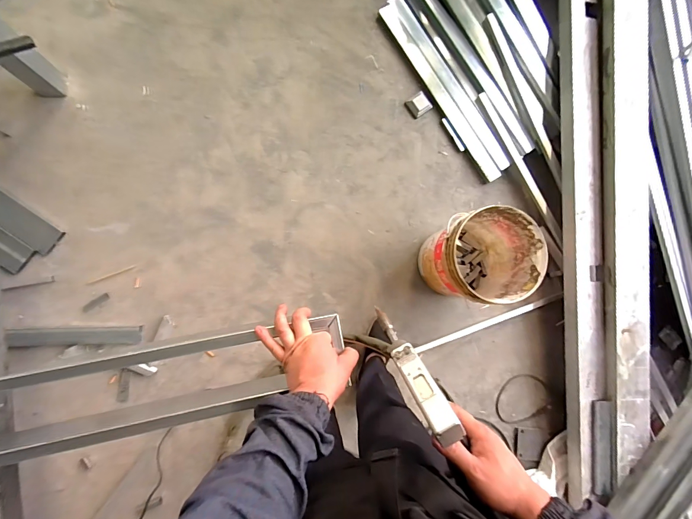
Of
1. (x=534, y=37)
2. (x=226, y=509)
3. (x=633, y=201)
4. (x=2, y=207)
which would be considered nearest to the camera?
(x=226, y=509)

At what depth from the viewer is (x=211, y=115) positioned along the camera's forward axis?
1325 millimetres

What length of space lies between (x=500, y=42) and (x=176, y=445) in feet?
6.381

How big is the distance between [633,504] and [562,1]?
1.888 meters

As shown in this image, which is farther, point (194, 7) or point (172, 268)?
point (194, 7)

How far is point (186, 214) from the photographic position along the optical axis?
1278 mm

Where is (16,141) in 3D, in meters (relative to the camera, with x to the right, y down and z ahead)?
(-1.137, -0.405, 1.190)

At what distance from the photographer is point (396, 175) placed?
139.2cm

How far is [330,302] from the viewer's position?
1308 millimetres

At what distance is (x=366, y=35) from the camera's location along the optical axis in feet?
4.652

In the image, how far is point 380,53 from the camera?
1.418 metres

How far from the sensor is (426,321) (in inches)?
53.08

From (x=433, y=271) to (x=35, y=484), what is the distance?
1456mm

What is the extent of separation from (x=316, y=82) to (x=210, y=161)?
52.4 centimetres

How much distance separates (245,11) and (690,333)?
222.6 centimetres

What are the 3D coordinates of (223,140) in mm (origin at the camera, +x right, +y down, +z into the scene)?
(-471, -458, 1324)

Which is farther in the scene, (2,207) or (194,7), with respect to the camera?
(194,7)

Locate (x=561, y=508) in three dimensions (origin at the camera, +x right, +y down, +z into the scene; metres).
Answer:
(0.245, 0.282, 0.392)

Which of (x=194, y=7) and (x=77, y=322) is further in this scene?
(x=194, y=7)

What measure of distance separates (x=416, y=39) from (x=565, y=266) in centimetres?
111.5

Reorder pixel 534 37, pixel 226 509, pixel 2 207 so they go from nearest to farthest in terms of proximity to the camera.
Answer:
pixel 226 509 < pixel 2 207 < pixel 534 37

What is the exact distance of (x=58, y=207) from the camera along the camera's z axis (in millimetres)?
1200

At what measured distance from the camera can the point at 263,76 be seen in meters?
1.318
